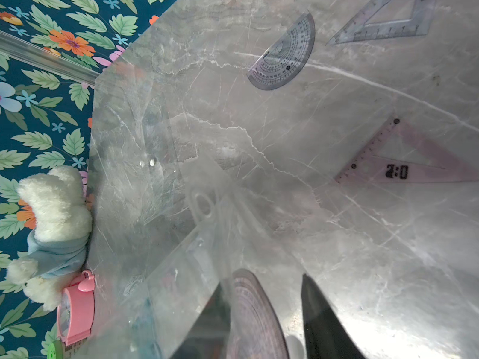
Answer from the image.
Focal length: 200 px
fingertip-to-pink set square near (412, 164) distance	15.4 cm.
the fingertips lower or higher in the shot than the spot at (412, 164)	Lower.
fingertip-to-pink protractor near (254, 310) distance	16.9 cm.
